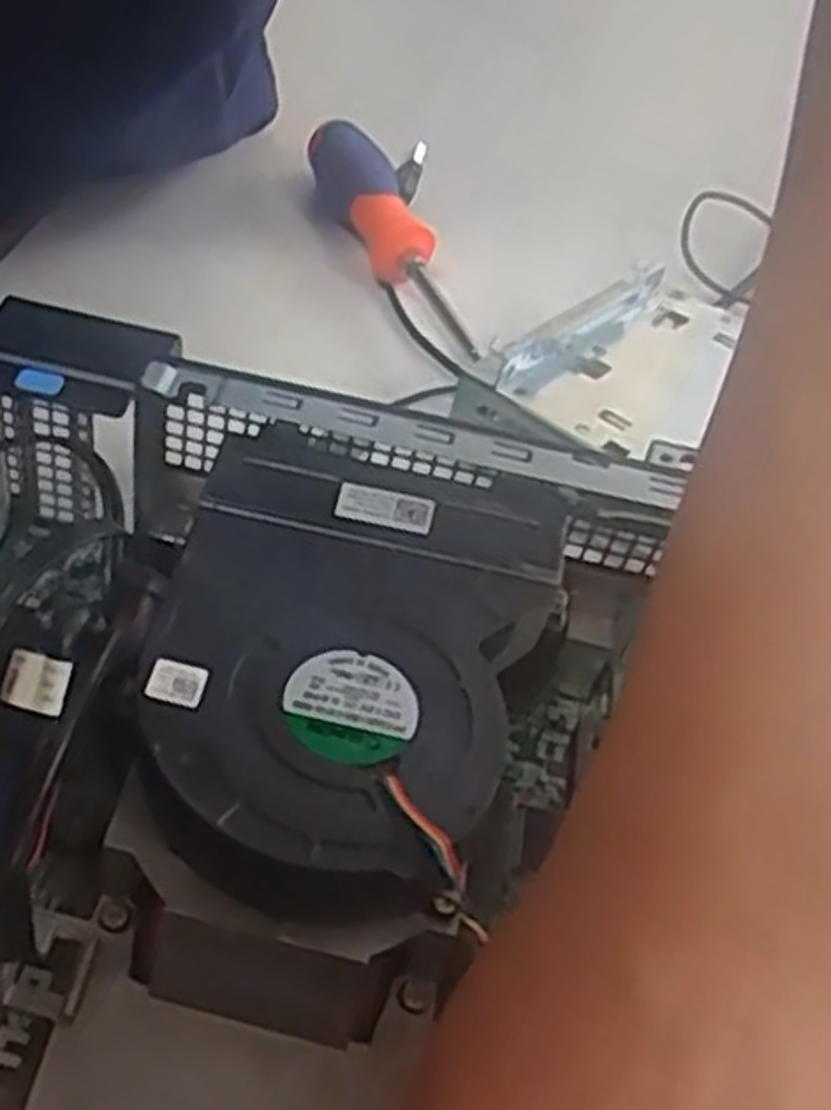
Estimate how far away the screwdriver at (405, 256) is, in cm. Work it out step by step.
Edge pixels: (309, 137), (480, 353)
True size parallel to the image plane ~ 12.1 cm
Apparent size = sqrt((480 - 309)**2 + (353 - 137)**2) = 275 px
Focal length ~ 1160 px
Distance from the camera = focal length * true size / apparent size = 1160 * 12.1 / 275 = 51.0 cm
